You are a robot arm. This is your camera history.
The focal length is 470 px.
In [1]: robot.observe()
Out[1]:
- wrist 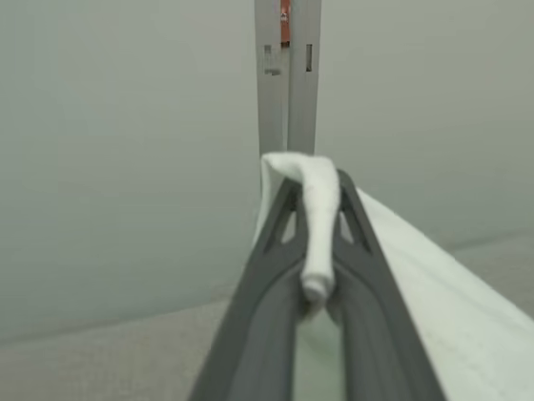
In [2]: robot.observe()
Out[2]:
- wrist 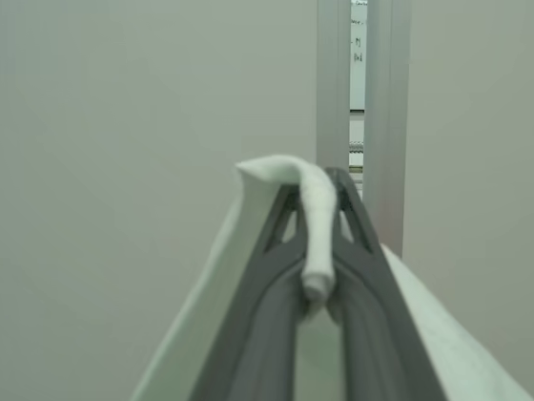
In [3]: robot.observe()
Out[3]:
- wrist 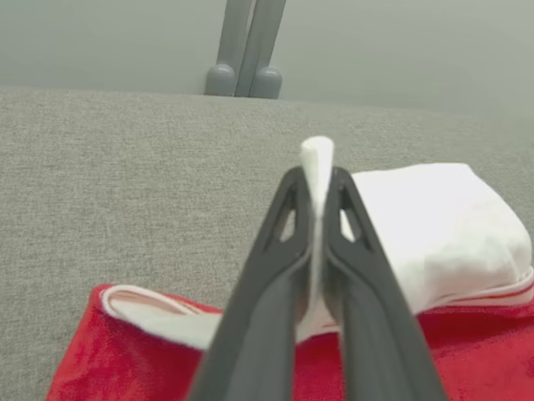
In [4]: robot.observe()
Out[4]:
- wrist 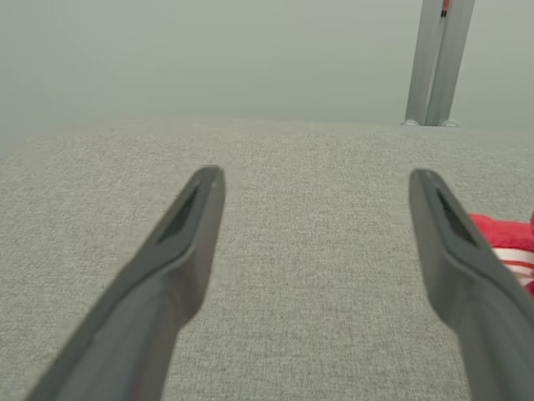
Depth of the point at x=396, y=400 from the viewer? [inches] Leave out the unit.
8.6

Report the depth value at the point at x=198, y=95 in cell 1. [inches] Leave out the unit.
22.0

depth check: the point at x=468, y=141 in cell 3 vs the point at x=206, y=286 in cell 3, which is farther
point at x=468, y=141 in cell 3

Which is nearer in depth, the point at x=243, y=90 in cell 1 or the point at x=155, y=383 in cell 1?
point at x=155, y=383 in cell 1

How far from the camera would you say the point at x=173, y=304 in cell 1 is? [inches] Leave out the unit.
27.9

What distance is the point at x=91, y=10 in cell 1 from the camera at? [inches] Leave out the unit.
19.0

